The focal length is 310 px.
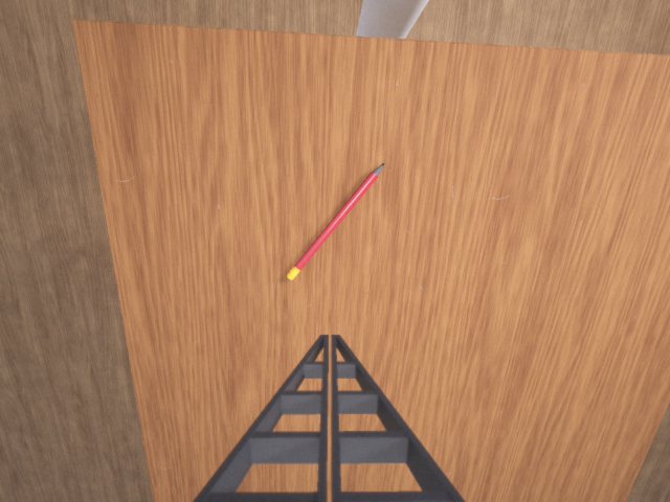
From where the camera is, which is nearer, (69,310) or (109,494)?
(69,310)

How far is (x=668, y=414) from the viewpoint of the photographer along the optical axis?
156.0 centimetres

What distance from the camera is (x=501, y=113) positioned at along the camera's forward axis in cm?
27.8

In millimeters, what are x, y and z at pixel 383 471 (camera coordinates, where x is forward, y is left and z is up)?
(400, -63, -285)

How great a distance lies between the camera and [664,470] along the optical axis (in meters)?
1.669

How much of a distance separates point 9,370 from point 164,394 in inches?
68.00

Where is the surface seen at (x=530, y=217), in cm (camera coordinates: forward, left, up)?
(30.6, -19.3, 3.4)

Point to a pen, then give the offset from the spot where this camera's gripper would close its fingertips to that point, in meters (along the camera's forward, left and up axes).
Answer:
[335, 222], offset (0.181, -0.002, 0.061)

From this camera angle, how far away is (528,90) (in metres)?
0.273

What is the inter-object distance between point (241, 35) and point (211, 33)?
24 mm

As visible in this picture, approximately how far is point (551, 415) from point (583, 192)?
0.889 ft

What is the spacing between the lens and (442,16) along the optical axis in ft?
3.443

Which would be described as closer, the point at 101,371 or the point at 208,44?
the point at 208,44

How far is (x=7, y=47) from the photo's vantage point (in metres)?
1.056

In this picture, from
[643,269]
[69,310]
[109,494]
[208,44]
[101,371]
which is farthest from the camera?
[109,494]

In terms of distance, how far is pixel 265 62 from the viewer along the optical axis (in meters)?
0.264

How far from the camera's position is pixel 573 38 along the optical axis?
107.4cm

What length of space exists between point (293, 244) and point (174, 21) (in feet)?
3.849
